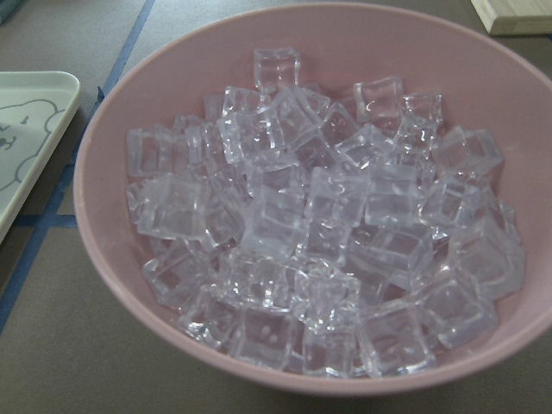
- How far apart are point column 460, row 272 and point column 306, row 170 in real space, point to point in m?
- 0.083 m.
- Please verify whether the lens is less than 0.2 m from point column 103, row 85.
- No.
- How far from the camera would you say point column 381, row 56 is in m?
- 0.223 m.
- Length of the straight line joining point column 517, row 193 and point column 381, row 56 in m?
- 0.102 m.
